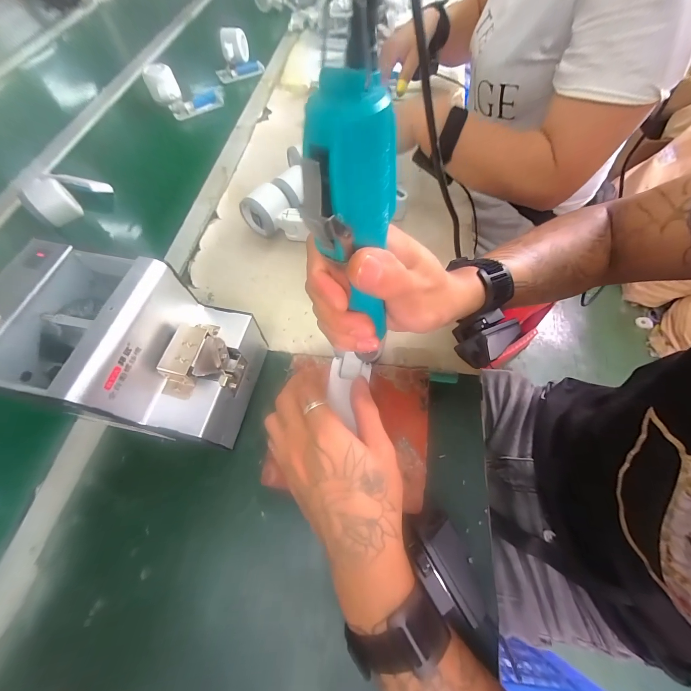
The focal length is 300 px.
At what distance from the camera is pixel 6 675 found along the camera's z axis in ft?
0.745

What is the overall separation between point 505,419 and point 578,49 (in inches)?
17.79

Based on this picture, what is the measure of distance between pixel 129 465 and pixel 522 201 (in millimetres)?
566

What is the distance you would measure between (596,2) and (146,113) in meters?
1.144

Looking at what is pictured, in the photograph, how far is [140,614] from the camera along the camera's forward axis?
0.254 m

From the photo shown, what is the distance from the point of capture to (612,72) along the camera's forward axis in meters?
0.298

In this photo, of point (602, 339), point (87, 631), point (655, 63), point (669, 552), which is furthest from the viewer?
point (602, 339)

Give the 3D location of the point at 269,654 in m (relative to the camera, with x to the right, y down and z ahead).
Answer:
(-0.062, 0.254, 0.243)

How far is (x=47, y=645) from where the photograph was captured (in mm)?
237

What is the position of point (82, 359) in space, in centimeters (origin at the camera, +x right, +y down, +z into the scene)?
(-18.1, 1.0, 20.4)

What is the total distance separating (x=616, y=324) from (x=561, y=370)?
26.7cm

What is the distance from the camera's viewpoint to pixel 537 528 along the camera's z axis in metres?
0.363

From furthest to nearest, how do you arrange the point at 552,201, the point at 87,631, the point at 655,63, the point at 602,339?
the point at 602,339
the point at 552,201
the point at 655,63
the point at 87,631

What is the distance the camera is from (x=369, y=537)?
19.7 cm

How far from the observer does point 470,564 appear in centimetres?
26.4

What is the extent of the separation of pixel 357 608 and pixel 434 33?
2.626 feet

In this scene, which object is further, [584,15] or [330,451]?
[584,15]

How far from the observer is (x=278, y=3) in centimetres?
81.4

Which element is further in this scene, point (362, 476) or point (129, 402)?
point (129, 402)

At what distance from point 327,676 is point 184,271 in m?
0.457

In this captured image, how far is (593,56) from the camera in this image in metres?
0.308

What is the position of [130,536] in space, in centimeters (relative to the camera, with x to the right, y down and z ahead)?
(-19.9, 17.7, 27.5)
